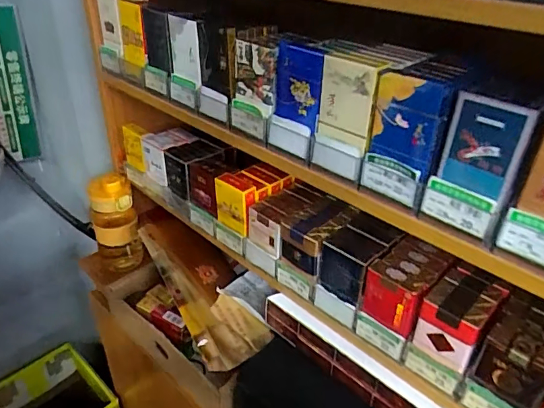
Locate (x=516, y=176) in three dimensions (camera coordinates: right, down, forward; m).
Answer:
(0.176, -0.020, 0.313)

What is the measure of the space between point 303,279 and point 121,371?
0.717 m

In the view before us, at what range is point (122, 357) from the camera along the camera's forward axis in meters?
1.020

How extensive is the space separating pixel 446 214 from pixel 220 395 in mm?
359

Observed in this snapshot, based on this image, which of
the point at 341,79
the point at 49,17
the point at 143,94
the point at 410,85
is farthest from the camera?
the point at 49,17

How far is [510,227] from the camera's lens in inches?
12.79

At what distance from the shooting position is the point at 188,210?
0.657 m

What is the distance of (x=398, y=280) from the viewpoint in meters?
0.429

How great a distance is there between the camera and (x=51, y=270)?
107.3 cm

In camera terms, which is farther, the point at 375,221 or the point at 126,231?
the point at 126,231

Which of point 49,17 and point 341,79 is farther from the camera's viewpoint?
point 49,17

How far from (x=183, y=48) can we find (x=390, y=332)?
0.418m

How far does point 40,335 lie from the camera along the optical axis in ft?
3.687

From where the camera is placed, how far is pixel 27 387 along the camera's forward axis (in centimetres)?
110.5

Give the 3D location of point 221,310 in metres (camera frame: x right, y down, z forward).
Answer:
(-0.074, 0.157, 0.647)

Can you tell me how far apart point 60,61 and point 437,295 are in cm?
73.2

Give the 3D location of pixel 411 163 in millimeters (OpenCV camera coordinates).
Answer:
(119, -35, 371)

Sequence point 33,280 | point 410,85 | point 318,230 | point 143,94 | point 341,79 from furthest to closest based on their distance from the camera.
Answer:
point 33,280 → point 143,94 → point 318,230 → point 341,79 → point 410,85

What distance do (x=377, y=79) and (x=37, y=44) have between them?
69.5 cm

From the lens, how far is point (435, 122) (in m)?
0.347

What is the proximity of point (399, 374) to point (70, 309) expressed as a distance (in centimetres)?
97.8

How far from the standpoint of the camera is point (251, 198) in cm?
56.1
